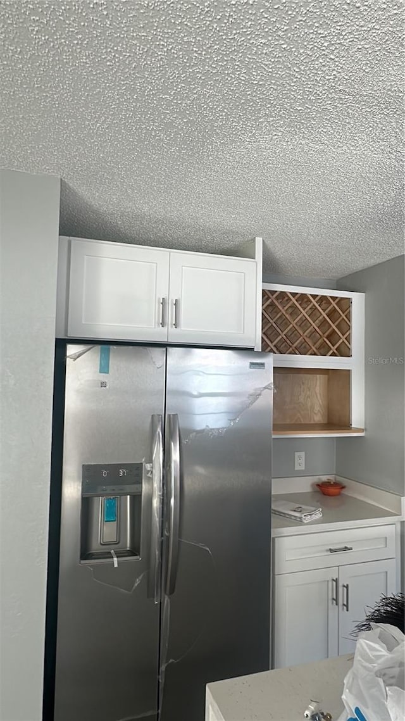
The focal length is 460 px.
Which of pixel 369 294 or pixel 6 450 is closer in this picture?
pixel 6 450

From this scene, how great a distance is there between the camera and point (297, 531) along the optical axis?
92.8 inches

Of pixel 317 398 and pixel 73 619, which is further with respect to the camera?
pixel 317 398

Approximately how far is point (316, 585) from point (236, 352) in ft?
4.34

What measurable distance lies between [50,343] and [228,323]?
97 centimetres

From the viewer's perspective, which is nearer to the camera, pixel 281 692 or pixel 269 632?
pixel 281 692

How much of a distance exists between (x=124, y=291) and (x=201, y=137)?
0.90 meters

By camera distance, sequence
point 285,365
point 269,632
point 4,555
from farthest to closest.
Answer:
point 285,365 > point 269,632 > point 4,555

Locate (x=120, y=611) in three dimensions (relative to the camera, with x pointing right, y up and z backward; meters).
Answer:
(-0.34, -1.03, -1.87)

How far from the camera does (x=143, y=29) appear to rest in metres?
1.00

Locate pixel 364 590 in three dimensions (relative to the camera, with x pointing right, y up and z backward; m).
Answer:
(0.89, -1.27, -2.50)

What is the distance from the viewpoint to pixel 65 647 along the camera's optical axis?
1800mm

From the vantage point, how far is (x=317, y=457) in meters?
3.18

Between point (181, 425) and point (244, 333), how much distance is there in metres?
0.65

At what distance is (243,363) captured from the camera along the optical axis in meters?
2.15

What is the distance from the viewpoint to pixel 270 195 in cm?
188

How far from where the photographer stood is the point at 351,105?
1249 millimetres

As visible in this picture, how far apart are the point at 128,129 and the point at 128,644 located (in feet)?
6.36

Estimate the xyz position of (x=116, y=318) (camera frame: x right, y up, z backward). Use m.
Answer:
(-0.41, 0.20, -2.15)

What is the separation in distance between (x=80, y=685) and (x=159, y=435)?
1.03 meters

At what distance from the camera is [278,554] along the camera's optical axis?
7.61 feet

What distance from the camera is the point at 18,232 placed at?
1661mm

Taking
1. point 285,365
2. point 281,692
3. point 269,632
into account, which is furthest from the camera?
point 285,365
